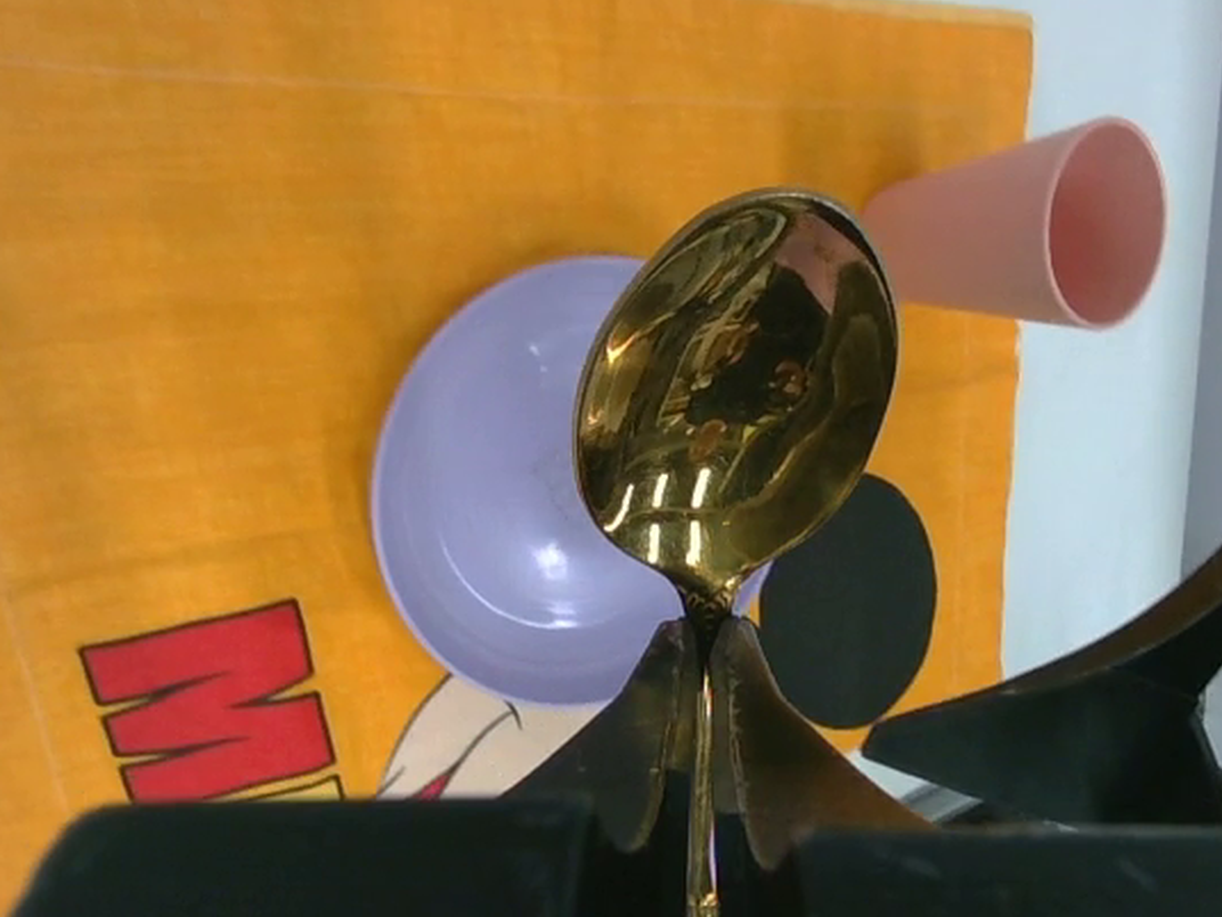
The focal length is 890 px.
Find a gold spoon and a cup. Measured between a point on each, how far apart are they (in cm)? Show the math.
Gold spoon: pixel (739, 370), depth ≈ 13.5 cm
Cup: pixel (1043, 229), depth ≈ 35.7 cm
Gap in the image plane ≈ 16.3 cm
Depth gap = 35.7 - 13.5 = 22.2 cm
Straight-line distance = sqrt(gap in the image plane^2 + depth gap^2) = sqrt(16.3^2 + 22.2^2) = 27.5 cm
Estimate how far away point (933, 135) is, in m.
0.477
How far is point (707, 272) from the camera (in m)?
0.129
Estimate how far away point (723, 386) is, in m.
0.135
